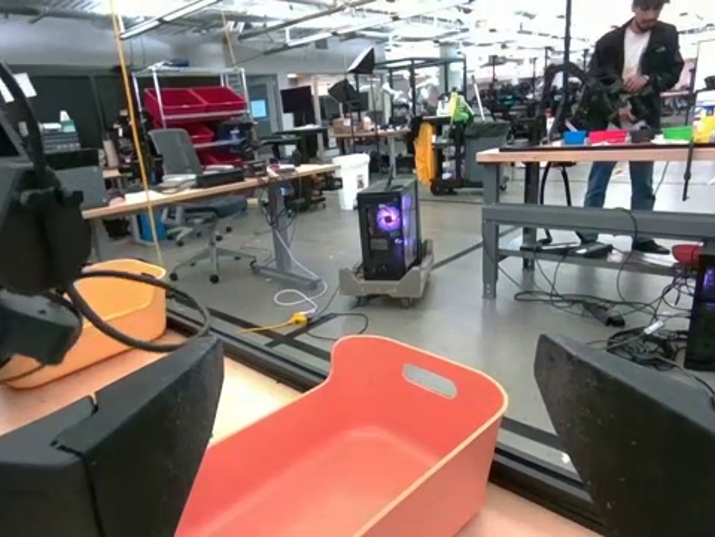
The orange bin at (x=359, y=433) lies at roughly 1.2 ft from the camera.
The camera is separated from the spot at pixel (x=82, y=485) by 0.2 ft.
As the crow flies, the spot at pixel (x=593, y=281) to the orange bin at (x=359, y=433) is 8.7 ft.
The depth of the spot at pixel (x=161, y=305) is 1.9 ft.
